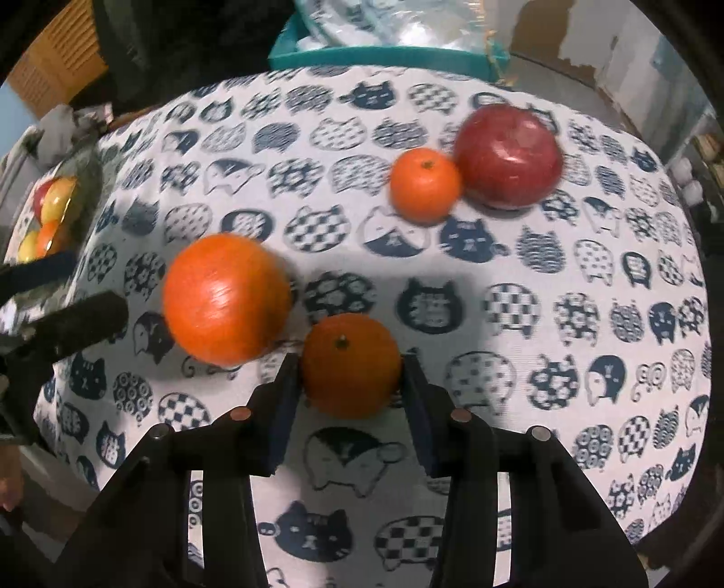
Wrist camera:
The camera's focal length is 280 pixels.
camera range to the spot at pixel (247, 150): 20 cm
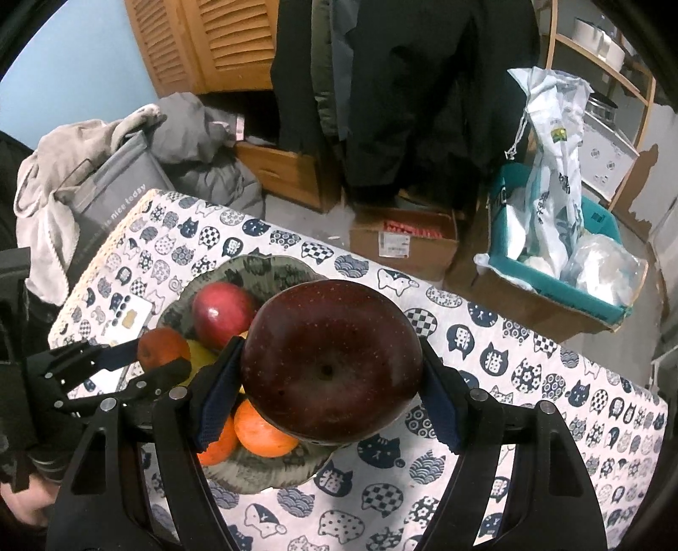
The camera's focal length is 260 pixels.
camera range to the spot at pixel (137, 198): 43 cm
